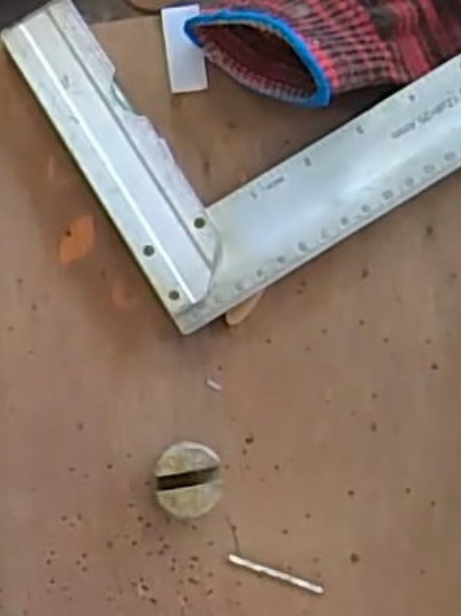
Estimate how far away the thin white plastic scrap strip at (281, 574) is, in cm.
33.7
